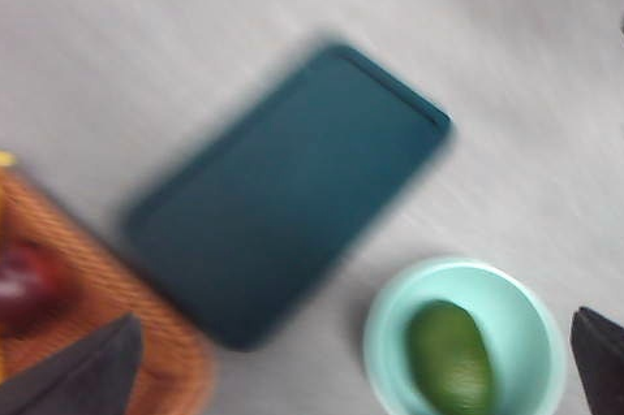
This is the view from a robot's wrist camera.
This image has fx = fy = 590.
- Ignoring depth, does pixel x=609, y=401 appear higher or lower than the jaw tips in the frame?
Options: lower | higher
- lower
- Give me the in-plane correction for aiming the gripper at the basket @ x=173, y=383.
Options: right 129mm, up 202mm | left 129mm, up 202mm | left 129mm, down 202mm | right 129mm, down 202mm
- left 129mm, down 202mm
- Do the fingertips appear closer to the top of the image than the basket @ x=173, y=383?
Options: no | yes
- yes
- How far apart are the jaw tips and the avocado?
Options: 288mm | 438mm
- 288mm
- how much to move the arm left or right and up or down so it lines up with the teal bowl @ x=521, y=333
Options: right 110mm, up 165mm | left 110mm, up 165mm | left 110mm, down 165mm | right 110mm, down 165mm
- right 110mm, down 165mm
